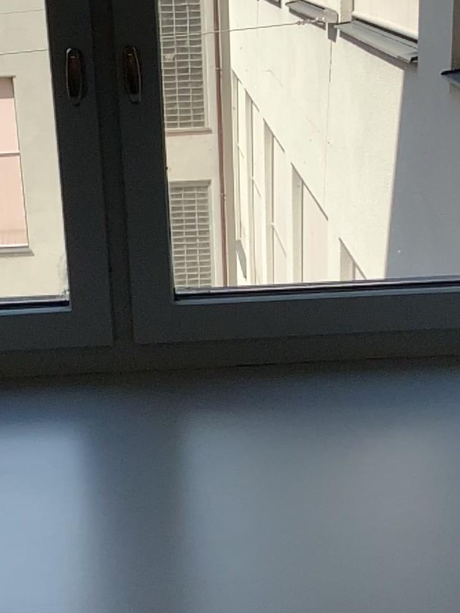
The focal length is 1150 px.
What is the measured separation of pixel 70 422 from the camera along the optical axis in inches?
61.1

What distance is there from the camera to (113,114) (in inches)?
63.0

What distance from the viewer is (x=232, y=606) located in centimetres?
110

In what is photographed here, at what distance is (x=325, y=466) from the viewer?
4.58 feet

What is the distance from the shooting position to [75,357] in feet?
5.62

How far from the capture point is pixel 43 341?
1.73 metres

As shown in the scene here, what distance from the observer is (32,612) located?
110 centimetres

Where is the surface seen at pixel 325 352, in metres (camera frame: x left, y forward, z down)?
(-0.14, 1.75, 0.07)

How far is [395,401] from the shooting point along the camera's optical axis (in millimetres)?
1594

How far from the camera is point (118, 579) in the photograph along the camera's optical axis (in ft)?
3.78
